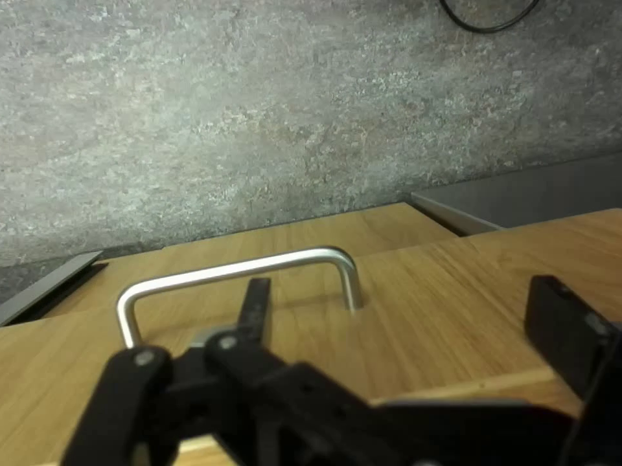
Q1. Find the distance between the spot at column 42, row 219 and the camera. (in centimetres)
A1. 92.6 centimetres.

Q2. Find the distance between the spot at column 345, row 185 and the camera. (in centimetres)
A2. 93.9 centimetres.

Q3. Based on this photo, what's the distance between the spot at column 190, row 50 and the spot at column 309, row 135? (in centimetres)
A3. 26.5 centimetres.

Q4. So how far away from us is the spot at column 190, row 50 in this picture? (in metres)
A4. 0.868 metres.

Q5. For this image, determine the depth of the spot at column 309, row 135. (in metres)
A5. 0.913 metres.

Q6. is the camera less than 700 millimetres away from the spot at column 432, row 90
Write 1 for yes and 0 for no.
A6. 0

